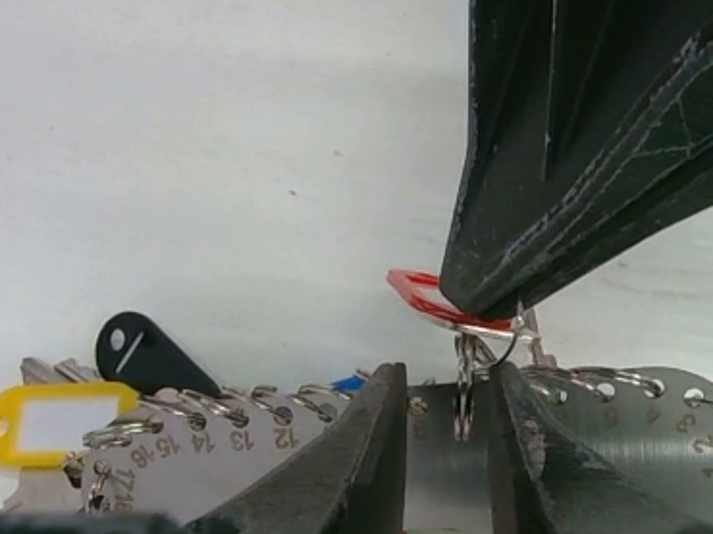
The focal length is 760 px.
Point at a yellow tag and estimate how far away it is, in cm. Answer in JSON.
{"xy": [35, 425], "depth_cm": 19.9}
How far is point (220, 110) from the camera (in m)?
0.255
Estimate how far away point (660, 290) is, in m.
0.232
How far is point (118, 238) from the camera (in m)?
0.232
